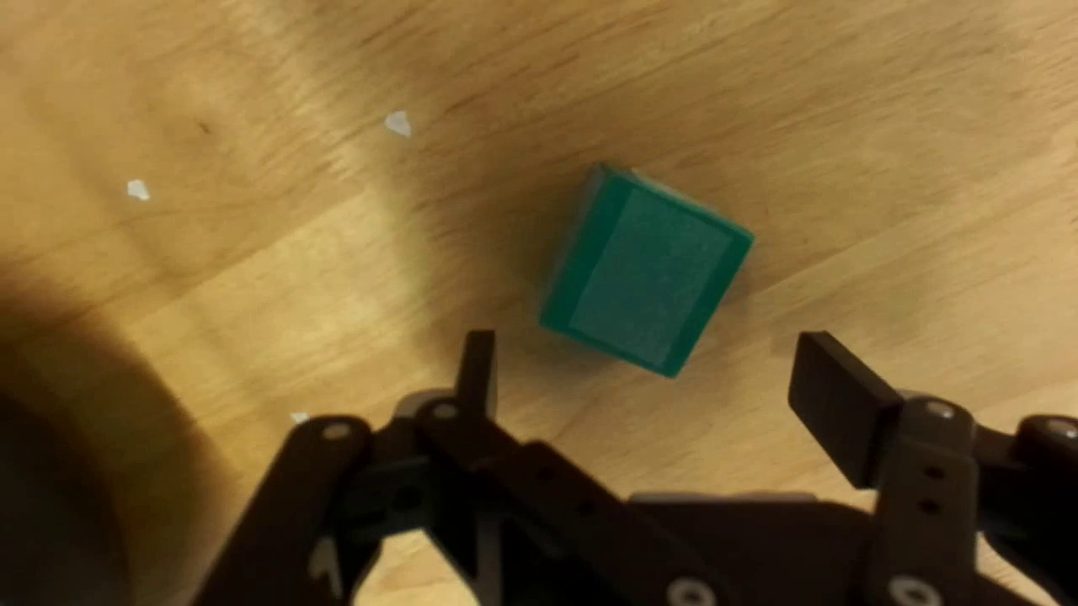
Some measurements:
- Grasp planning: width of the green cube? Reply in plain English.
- Close to 38 millimetres.
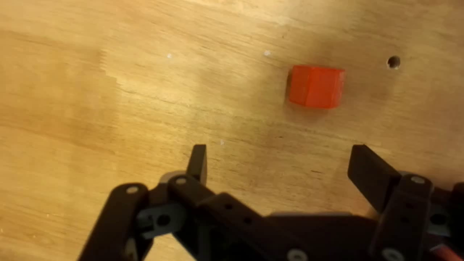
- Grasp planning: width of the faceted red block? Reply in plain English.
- Close to 40 millimetres.
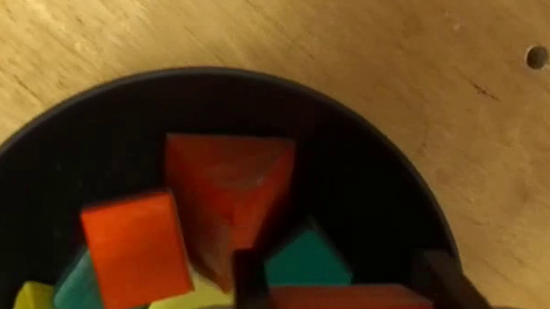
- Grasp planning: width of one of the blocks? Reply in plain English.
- Close to 29 millimetres.
